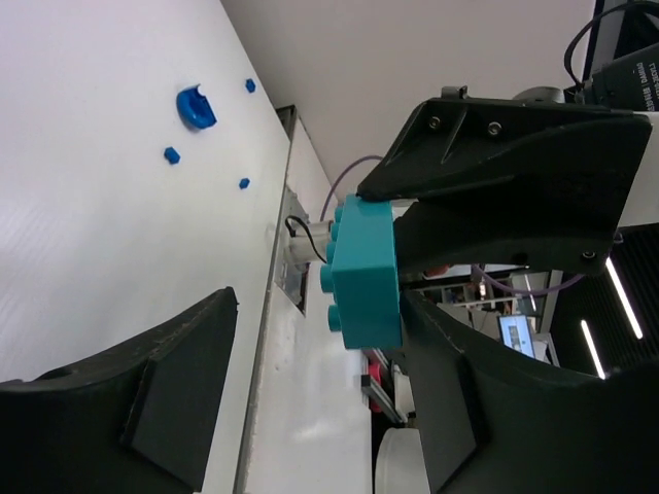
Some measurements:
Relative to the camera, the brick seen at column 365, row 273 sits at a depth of 12 centimeters.
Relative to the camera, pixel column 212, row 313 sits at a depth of 13 centimeters.
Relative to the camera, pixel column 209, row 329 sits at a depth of 12 centimeters.
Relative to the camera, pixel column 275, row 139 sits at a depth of 73 centimeters.
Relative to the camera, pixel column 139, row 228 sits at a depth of 37 centimeters.
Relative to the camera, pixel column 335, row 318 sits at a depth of 14 centimeters.
